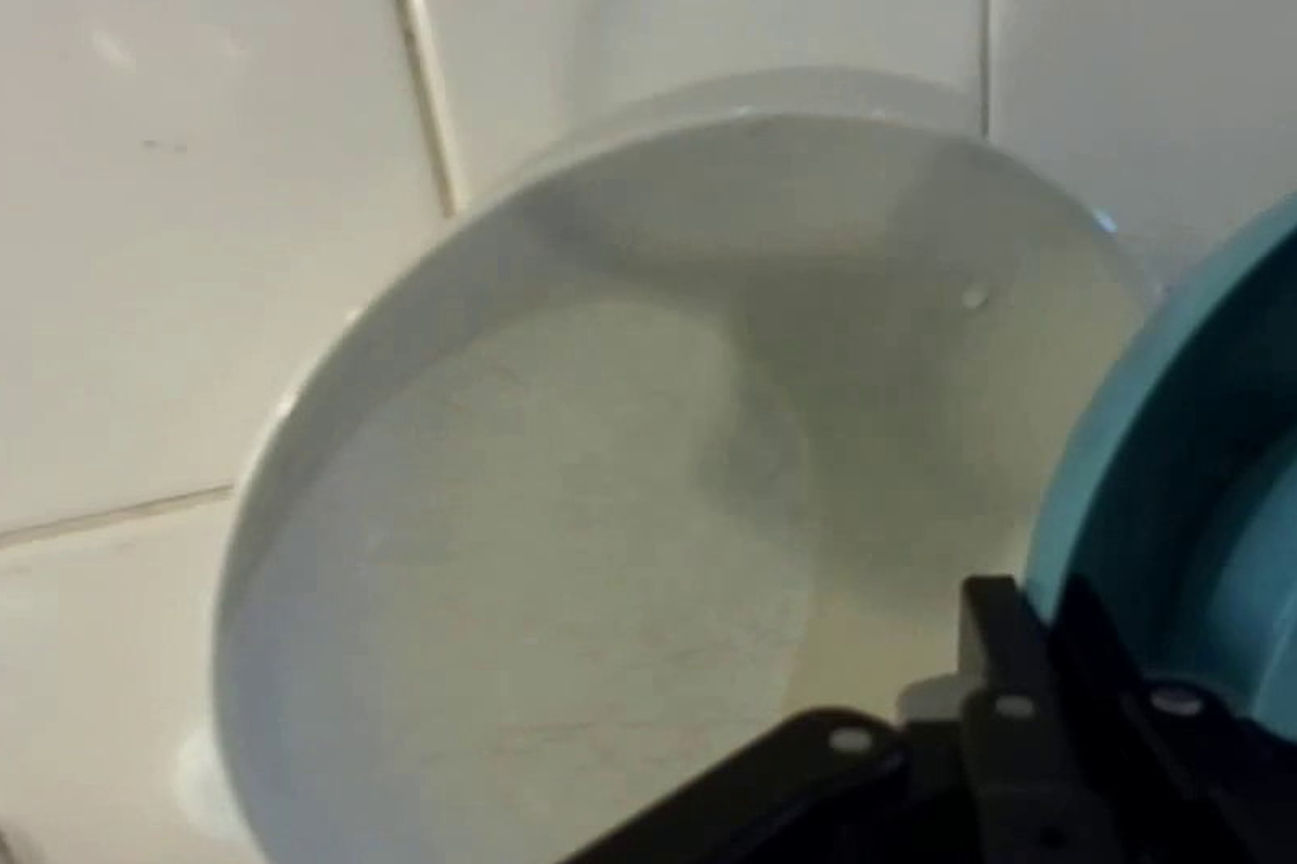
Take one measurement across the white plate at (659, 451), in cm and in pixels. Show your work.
True size: about 18.8 cm
Edge pixels: (218, 701), (1102, 228)
Apparent size = sqrt((1102 - 218)^2 + (701 - 228)^2) = 1003 px
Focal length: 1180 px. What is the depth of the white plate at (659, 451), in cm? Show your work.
Distance = focal length * true size / apparent size = 1180 * 18.8 / 1003 = 22.1 cm
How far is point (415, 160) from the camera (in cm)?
21.1
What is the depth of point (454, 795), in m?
0.259
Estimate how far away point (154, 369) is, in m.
0.209
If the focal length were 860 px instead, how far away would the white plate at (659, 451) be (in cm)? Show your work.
Distance = focal length * true size / apparent size = 860 * 18.8 / 1003 = 16.1 cm
